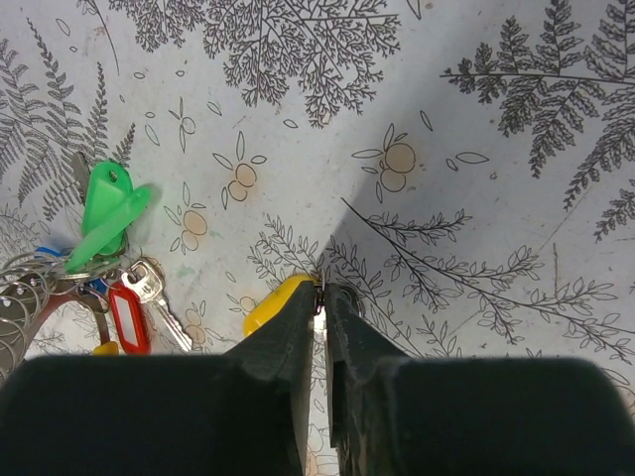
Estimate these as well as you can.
What's the depth to the point at [156, 318]? Tell me briefly.

Estimated at 203 millimetres.

The point at [275, 176] is how far from the point at [327, 286]? Tell me briefly.

They're about 46 millimetres apart.

The point at [275, 176] and the point at [385, 460]: which one is nearer to the camera? Tell me briefly.

The point at [385, 460] is nearer the lens.

The point at [327, 286]: more than 300 millimetres from the lens or not? True or false?

false

